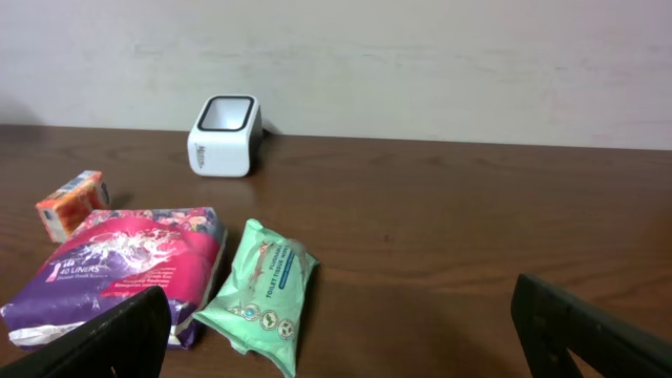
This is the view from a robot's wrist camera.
Question: Provide the 3D position vector of the white box-shaped barcode scanner in the camera's frame, axes x forward, y left, z up, in metres.
Answer: (0.464, 0.144, 0.076)

Question: Estimate the orange packet's position minus the fingertip point, component-wise along the camera axes x forward, y left, z up, in metres.
Answer: (0.262, 0.267, 0.024)

